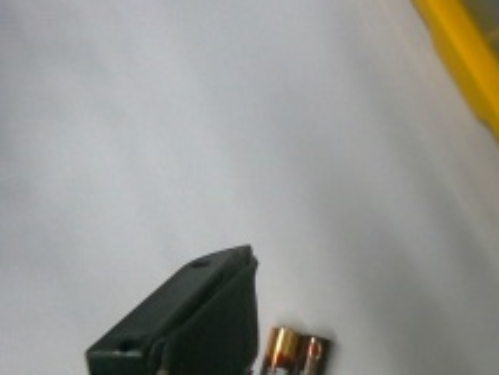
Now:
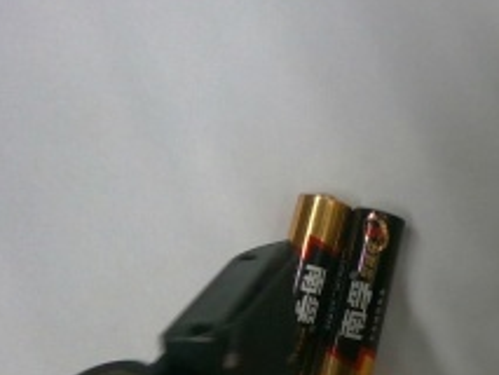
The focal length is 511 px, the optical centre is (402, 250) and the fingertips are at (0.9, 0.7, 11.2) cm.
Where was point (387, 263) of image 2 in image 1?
[322, 366]
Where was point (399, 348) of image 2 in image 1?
out of view
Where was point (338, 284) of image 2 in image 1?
out of view
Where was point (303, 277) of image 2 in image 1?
out of view
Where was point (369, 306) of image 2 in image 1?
out of view
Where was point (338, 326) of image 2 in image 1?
out of view
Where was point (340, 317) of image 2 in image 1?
out of view
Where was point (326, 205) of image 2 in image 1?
[288, 334]
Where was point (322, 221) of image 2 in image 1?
[285, 343]
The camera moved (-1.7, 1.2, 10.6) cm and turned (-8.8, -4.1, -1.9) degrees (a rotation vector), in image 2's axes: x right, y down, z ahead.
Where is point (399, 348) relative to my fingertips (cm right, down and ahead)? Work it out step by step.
In image 1: out of view, so can't triangulate
Depth by eye ~ 13.6 cm
Right of the camera = (x - centre x) * depth / focal length = (399 - 402) * 13.6 / 511 = -0.1 cm
Down from the camera = (y - centre y) * depth / focal length = (348 - 250) * 13.6 / 511 = 2.6 cm
Offset = (right, down, depth) - fingertips = (-0.1, 2.6, 13.6) - (0.9, 0.7, 11.2) = (-1.0, 1.9, 2.4) cm
Between the fingers? no
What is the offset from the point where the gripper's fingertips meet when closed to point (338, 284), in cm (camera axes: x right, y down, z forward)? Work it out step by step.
In image 1: out of view, so can't triangulate
Depth by eye ~ 12.5 cm
Right of the camera = (x - centre x) * depth / focal length = (338 - 402) * 12.5 / 511 = -1.6 cm
Down from the camera = (y - centre y) * depth / focal length = (284 - 250) * 12.5 / 511 = 0.8 cm
Offset = (right, down, depth) - fingertips = (-1.6, 0.8, 12.5) - (0.9, 0.7, 11.2) = (-2.5, 0.1, 1.3) cm
Between the fingers? maybe
